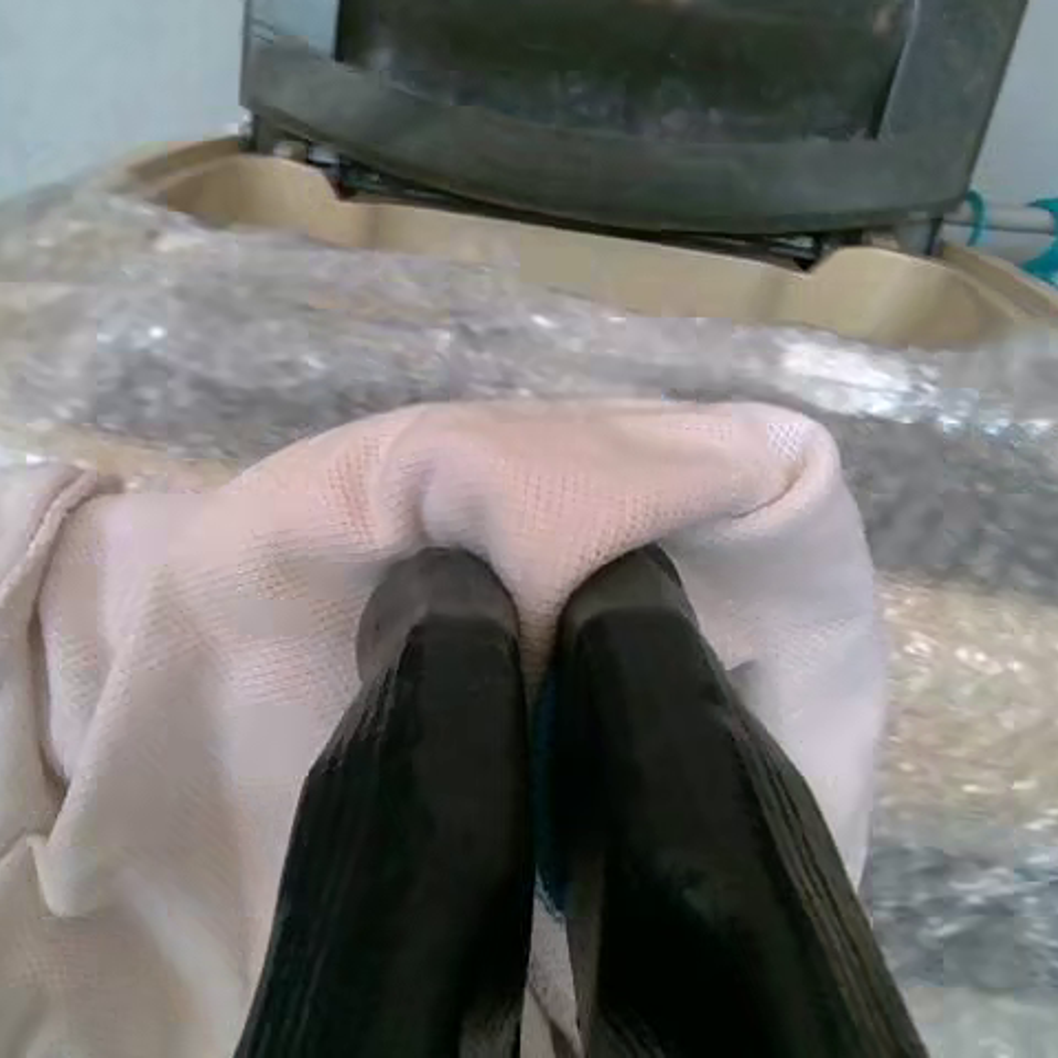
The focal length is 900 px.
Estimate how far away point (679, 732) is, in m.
0.07
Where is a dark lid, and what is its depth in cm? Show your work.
Pixel: (657, 115)
Edge pixels: (258, 116), (988, 116)
Size in the image = 988 - 258 = 730 px
True size ≈ 43.2 cm
Distance = focal length × true size / size in the image = 900 × 43.2 / 730 = 53.3 cm
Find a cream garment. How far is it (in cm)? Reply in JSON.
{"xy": [56, 871], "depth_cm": 11.1}
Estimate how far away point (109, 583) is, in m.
0.11
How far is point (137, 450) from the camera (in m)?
0.24
